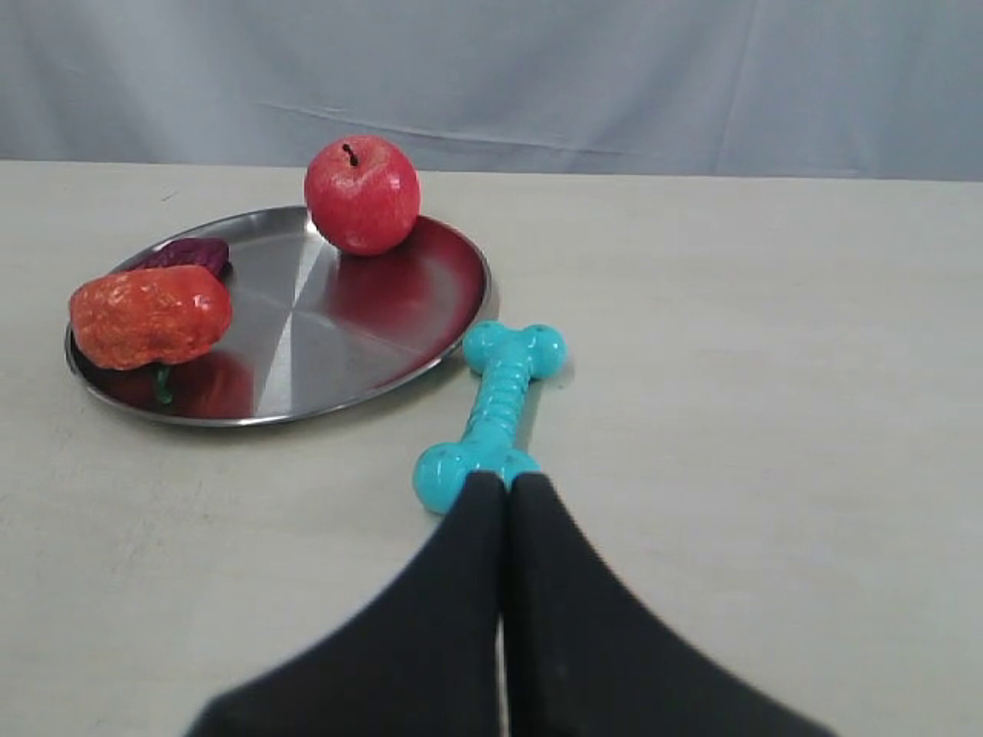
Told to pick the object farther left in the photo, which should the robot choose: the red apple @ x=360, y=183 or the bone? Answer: The red apple
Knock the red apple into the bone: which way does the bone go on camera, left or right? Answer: Right
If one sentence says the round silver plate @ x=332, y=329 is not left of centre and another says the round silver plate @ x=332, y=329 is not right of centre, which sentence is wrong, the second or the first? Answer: The first
